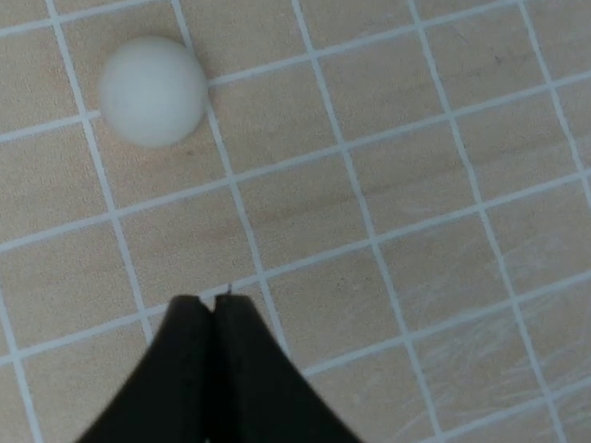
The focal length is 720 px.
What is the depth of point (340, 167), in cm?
28.9
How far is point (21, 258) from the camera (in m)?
0.266
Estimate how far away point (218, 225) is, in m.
0.278
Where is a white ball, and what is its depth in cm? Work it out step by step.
Position in the image: (154, 96)
Endpoints: (153, 37), (153, 147)
Size in pixels = 147 - 37 = 110 px
Physical size ≈ 3.9 cm
Depth = focal length × physical size / size in pixels = 720 × 3.9 / 110 = 25.5 cm
